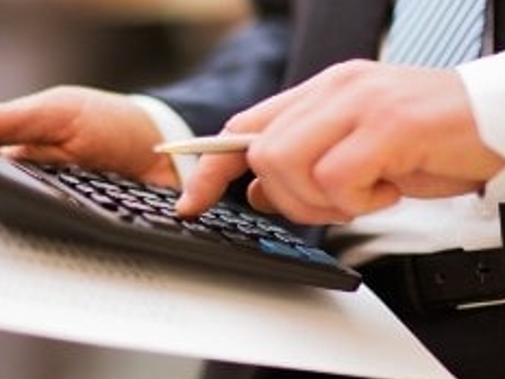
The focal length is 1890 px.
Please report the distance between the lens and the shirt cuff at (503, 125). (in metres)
The camera is 0.767 metres from the shirt cuff at (503, 125).
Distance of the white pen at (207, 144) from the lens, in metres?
Looks like 0.774 metres.
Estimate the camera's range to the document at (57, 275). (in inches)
Roughly 28.8 inches.
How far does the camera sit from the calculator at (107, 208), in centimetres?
Roughly 75.9 centimetres.
